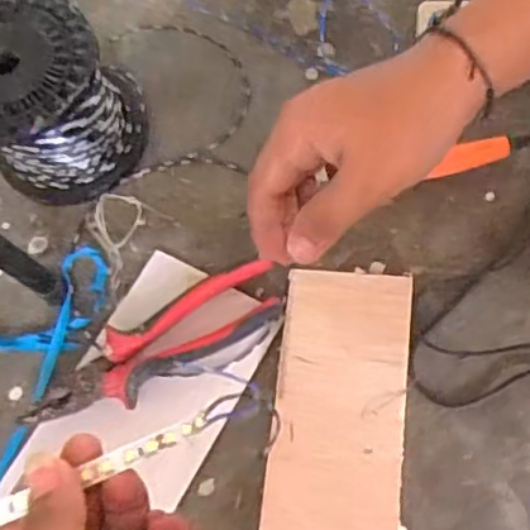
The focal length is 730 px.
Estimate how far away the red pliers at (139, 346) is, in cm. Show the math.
Edge pixels: (30, 420), (281, 297)
True size across the view ≈ 20.8 cm
Apparent size = √((281 − 30)² + (420 − 297)²) = 280 px
Distance from the camera = focal length × true size / apparent size = 730 × 20.8 / 280 = 54.2 cm
